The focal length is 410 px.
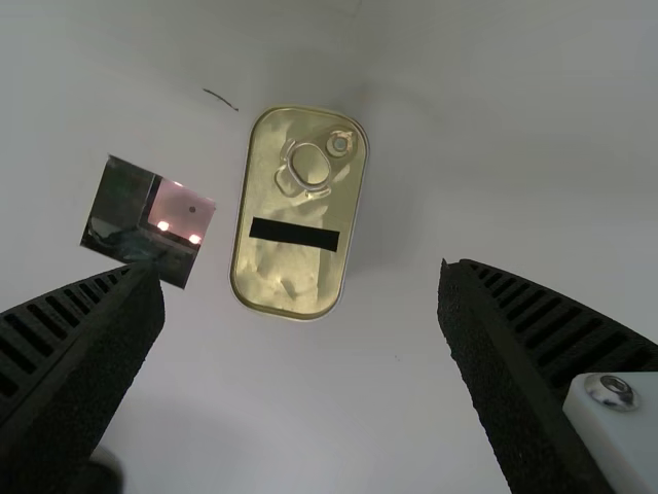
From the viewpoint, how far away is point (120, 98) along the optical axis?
0.237 meters

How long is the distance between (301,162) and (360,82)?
6.8 cm

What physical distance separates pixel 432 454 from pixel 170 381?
180mm

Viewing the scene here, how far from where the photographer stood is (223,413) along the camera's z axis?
0.266 metres

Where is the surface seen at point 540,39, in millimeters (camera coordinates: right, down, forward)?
(118, -116, 224)

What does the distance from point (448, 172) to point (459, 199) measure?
0.017 m

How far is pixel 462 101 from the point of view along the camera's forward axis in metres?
0.230

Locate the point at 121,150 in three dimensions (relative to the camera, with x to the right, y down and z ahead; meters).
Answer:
(-0.125, -0.058, 0.241)

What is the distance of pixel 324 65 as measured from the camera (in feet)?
0.755

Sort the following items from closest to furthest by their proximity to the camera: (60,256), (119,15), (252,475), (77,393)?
(77,393) < (119,15) < (60,256) < (252,475)

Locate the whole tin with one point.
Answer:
(299, 213)

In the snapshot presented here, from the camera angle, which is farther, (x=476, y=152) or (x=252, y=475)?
(x=252, y=475)

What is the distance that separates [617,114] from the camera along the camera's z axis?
8.99 inches

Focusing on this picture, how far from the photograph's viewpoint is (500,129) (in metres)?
0.232

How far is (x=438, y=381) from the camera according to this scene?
25.8cm

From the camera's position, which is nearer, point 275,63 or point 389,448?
point 275,63

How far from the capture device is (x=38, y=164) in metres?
0.244

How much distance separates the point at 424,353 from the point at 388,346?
0.023m
